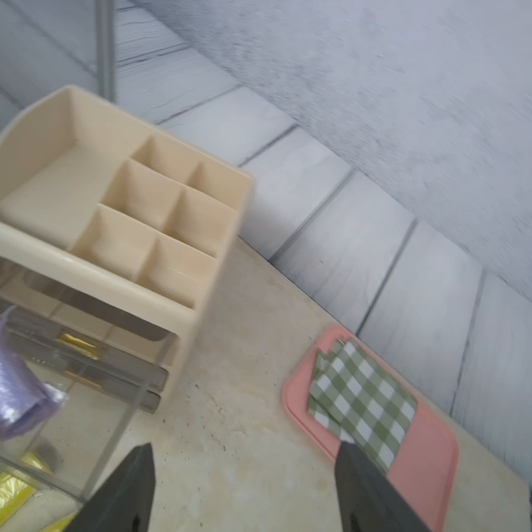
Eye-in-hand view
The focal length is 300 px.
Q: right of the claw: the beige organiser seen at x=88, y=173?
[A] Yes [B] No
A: [B] No
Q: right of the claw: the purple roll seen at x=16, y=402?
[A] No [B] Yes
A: [A] No
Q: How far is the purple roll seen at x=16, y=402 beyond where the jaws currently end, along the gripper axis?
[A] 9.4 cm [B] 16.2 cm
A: [A] 9.4 cm
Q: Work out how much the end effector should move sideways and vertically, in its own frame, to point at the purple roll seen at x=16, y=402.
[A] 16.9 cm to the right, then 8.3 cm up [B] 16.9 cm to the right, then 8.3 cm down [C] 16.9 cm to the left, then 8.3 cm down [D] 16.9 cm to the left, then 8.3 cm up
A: [C] 16.9 cm to the left, then 8.3 cm down
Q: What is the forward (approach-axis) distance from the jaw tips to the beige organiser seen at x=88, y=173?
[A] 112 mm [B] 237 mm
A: [B] 237 mm
